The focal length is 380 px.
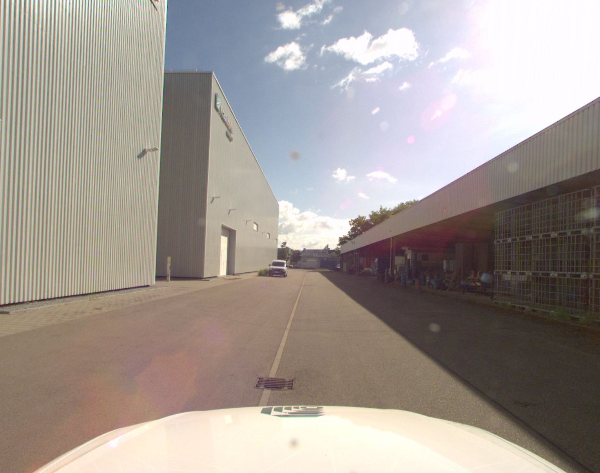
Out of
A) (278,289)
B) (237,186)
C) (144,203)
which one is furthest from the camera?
(237,186)

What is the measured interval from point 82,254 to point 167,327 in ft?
18.5

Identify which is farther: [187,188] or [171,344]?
[187,188]

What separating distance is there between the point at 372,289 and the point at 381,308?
390 inches

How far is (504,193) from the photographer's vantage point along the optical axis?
1430 cm

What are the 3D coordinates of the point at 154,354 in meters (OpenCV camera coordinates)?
(-2.34, 1.86, 5.87)

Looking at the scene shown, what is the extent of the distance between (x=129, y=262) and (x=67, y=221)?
4.26 metres

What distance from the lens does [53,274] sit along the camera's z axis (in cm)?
1044

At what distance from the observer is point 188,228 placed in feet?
86.5

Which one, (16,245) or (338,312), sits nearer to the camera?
(16,245)

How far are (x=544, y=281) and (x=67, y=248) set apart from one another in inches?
621

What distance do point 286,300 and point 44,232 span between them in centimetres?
886

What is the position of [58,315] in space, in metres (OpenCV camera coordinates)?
(-5.62, 1.82, 8.50)

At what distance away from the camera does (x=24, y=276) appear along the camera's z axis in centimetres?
939

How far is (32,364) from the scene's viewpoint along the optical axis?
4.89 meters

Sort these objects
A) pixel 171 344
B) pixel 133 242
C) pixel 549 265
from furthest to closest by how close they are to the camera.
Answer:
pixel 133 242, pixel 549 265, pixel 171 344

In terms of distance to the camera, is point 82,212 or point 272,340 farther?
point 82,212

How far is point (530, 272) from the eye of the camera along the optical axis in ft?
40.9

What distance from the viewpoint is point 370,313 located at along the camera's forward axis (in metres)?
11.5

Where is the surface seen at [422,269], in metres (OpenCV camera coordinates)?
(9.98, 2.76, 31.60)

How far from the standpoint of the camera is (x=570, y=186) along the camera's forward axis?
17920 millimetres

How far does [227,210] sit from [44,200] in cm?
2298

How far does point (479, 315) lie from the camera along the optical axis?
11523 millimetres
